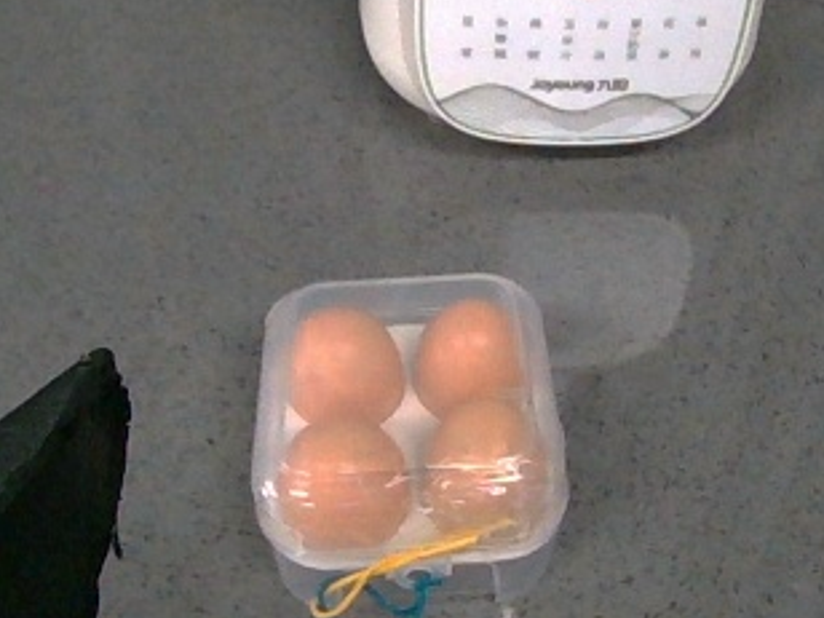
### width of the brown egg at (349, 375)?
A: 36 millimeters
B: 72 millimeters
A

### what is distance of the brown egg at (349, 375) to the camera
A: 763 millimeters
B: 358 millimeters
B

